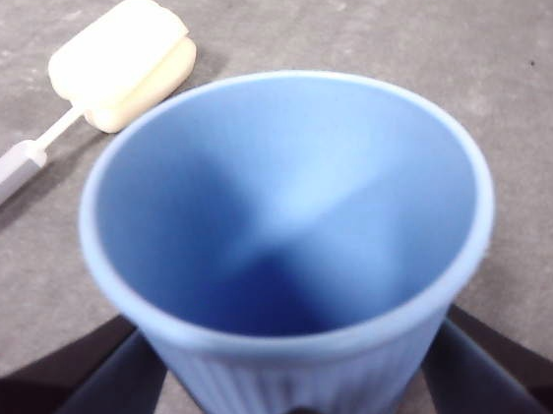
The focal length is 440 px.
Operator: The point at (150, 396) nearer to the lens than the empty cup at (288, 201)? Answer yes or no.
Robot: yes
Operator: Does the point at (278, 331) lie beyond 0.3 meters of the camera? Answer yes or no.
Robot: no
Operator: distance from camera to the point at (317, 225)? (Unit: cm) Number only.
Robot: 13.2
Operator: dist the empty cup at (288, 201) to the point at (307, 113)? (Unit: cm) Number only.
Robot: 2.8
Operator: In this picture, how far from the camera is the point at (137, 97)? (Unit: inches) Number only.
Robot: 10.6
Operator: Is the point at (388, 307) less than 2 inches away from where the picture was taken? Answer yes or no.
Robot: no
